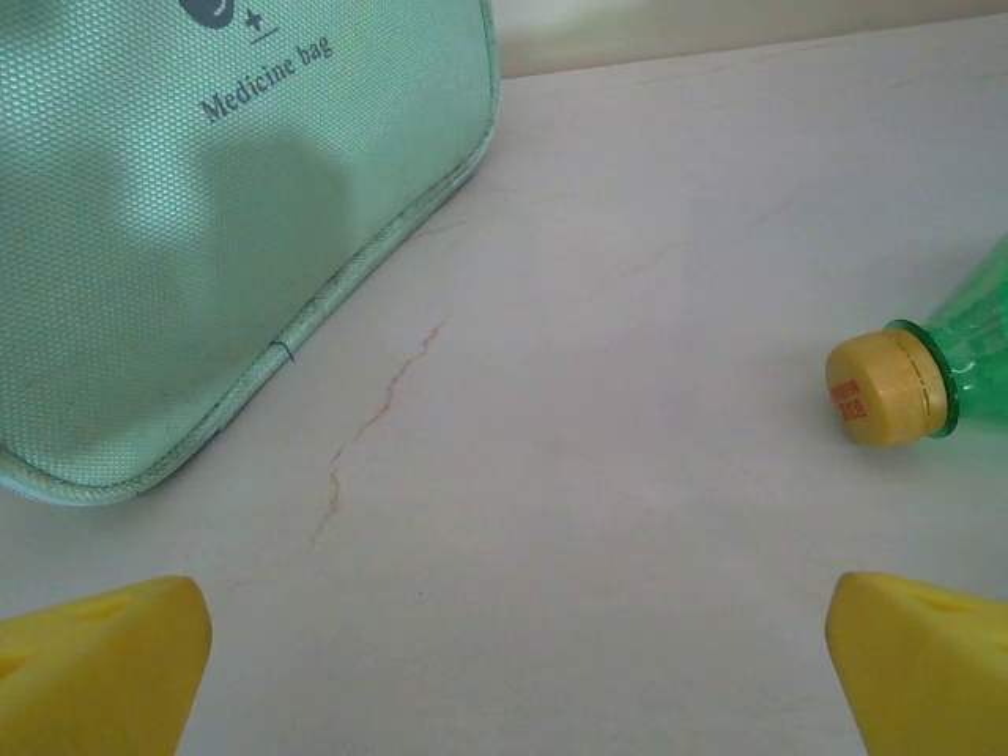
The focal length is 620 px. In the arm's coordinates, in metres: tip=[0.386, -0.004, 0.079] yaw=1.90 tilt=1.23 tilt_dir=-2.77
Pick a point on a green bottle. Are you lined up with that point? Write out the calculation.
Green bottle: at (904, 381)
Where the gripper would land if it went straight down: (551, 727)
Gap right in the image ≈ 0.094 m
Gap up in the image ≈ 0.064 m
Image right, in the arm's axes = (cos(yaw), sin(yaw)) = (cos(1.90), sin(1.90)) = (-0.323, 0.946)
Image up, in the arm's axes = (-sin(yaw), cos(yaw)) = (-0.946, -0.323)
Move = gap right × image right + gap up × image up = 0.094 × (-0.323, 0.946) + 0.064 × (-0.946, -0.323) = (-0.091, 0.068) m
Goal = tip + move = (0.386, -0.004) + (-0.091, 0.068) = (0.295, 0.064) m
Distance to move = √((-0.091)² + 0.068²) = 0.114 m
Lined up (within 0.02 m)? 0.114 ≥ 0.02, so no
